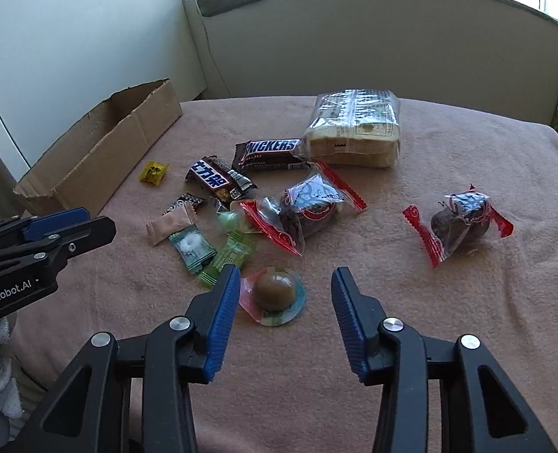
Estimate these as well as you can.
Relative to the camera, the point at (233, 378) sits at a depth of 14 centimeters.
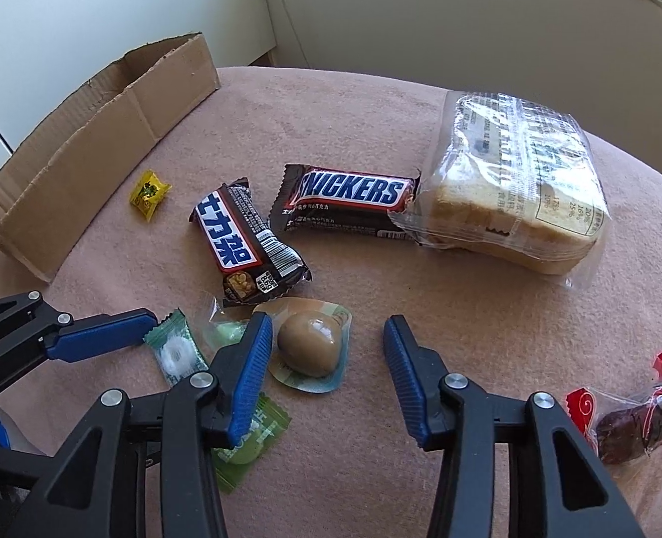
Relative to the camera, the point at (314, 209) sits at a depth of 14 centimeters.
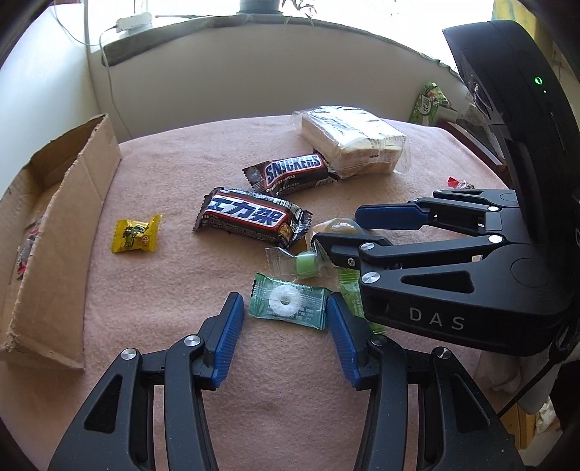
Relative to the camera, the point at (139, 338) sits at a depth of 10 centimeters.
